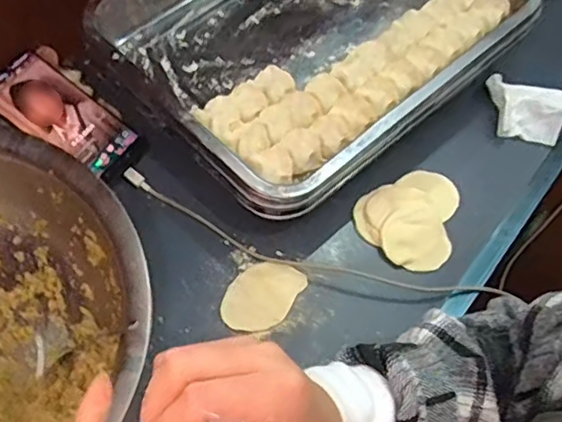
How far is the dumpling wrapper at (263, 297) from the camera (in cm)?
51.6
